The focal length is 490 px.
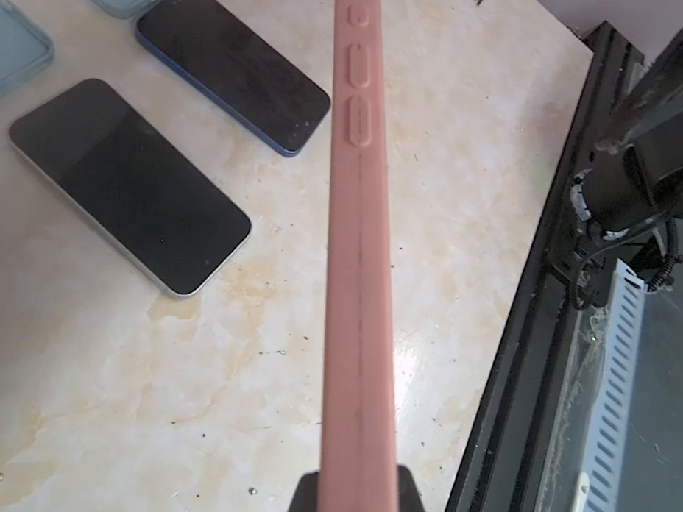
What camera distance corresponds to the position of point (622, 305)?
0.464 m

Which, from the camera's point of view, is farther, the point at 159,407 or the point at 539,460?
the point at 539,460

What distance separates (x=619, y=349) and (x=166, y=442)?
38.3 centimetres

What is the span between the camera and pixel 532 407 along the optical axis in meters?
0.391

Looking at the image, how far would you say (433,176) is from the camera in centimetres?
43.3

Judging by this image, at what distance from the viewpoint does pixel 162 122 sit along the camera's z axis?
0.344 metres

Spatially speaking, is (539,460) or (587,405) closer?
(539,460)

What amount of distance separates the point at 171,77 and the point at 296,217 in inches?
5.26

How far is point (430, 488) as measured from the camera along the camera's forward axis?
1.101 feet

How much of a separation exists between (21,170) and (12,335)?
0.094 m

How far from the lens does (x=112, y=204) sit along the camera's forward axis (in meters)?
0.305

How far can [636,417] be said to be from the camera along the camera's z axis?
42.9 centimetres

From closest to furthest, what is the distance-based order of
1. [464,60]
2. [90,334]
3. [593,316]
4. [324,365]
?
[324,365], [90,334], [593,316], [464,60]

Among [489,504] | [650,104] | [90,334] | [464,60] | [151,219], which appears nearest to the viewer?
[650,104]

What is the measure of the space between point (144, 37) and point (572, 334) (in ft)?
1.348

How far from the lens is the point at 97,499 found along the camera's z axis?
26.1cm

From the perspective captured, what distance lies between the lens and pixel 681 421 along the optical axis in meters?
0.451

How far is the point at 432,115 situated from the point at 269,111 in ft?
0.544

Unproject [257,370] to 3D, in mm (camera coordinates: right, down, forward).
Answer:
(-52, 66, 315)

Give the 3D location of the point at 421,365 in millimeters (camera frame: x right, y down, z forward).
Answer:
(58, 73, 363)

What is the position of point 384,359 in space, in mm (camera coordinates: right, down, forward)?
(7, 14, 76)

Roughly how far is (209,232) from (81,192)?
79 mm
